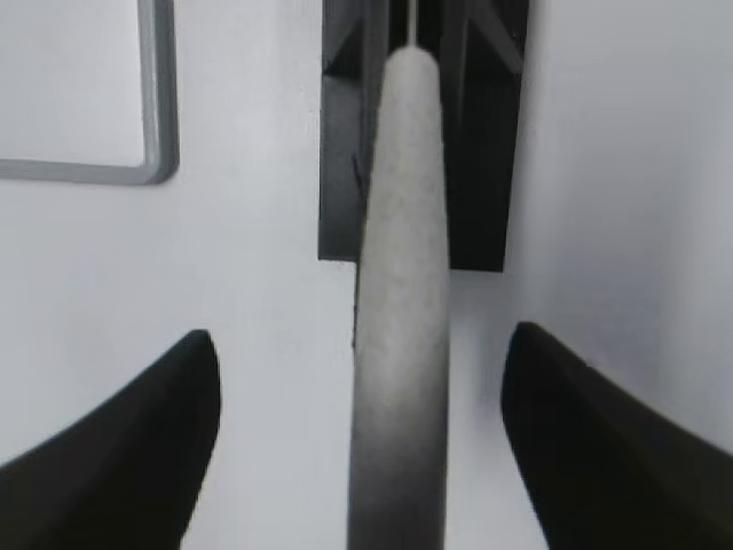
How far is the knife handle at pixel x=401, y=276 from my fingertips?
3.6 cm

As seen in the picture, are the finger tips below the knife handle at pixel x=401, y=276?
yes

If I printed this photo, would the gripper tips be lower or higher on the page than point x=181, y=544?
higher

